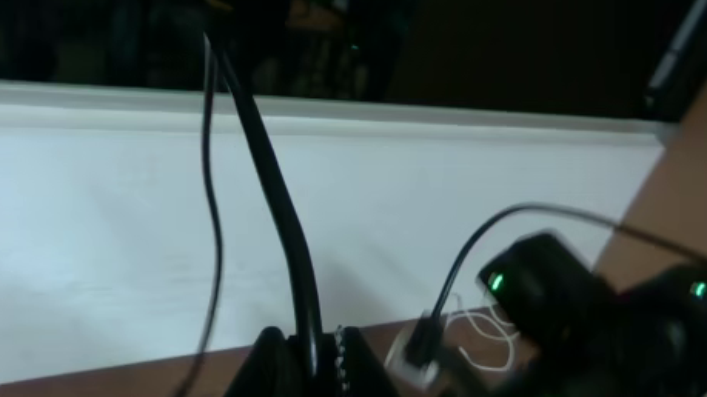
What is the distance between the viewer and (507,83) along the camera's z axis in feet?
3.08

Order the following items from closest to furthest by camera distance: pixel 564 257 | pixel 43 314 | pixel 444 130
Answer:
pixel 564 257
pixel 43 314
pixel 444 130

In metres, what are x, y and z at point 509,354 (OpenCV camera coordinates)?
(0.266, 0.269, 0.895)

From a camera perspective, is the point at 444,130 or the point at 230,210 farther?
the point at 444,130

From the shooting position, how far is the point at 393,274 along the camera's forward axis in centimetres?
80.6

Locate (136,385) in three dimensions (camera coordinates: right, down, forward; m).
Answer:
(-0.284, 0.245, 0.640)

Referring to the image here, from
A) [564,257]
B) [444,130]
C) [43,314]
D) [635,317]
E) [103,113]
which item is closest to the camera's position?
[635,317]

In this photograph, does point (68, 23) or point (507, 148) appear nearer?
point (68, 23)

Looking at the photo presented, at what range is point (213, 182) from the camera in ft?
1.85

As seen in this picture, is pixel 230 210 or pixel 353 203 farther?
pixel 353 203

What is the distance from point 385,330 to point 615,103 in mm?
641

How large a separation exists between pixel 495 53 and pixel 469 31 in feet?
0.23

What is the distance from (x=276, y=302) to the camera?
0.72m

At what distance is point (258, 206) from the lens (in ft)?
2.01

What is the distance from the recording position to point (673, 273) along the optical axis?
33.7 centimetres

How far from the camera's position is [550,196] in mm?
876

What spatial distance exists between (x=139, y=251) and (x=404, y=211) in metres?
0.36

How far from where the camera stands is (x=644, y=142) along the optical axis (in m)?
0.93

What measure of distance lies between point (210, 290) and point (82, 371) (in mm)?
196

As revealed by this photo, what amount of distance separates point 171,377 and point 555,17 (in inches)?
33.46

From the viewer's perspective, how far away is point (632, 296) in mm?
335

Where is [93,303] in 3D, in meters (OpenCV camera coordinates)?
(-0.315, 0.128, 0.585)

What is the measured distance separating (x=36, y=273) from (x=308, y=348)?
56.1 centimetres
